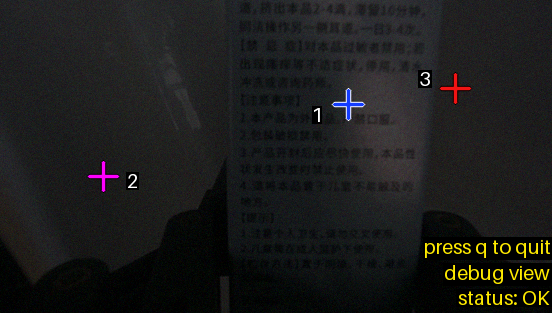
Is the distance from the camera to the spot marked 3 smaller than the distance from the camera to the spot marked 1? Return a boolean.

false

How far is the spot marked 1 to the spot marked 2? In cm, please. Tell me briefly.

I'd say 20.6 centimeters.

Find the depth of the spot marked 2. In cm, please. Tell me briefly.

Approximately 20.8 centimeters.

